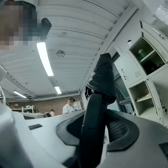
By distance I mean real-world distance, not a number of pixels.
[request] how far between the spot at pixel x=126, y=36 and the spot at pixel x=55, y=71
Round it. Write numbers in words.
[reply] Two hundred sixty-eight centimetres.
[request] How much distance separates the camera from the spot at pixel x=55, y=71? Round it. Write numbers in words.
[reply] Two hundred thirty-two centimetres.
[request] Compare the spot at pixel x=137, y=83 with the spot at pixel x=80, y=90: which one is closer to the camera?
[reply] The spot at pixel x=137, y=83.
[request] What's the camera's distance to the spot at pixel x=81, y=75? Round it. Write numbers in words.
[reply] Three hundred seven centimetres.
